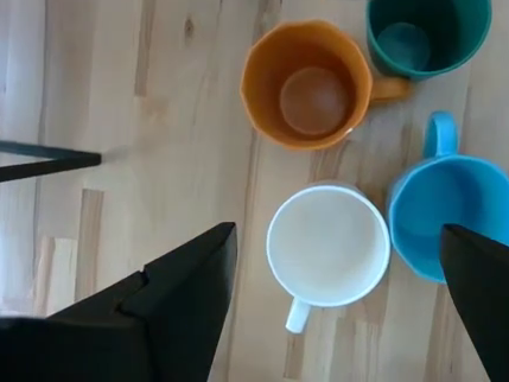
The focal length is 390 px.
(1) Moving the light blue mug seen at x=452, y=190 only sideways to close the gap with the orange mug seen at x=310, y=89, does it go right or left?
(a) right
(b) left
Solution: b
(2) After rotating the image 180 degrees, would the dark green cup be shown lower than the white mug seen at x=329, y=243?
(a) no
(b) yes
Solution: b
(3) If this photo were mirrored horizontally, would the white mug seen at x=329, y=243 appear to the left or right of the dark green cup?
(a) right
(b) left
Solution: a
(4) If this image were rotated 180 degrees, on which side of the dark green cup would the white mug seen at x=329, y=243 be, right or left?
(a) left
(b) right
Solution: b
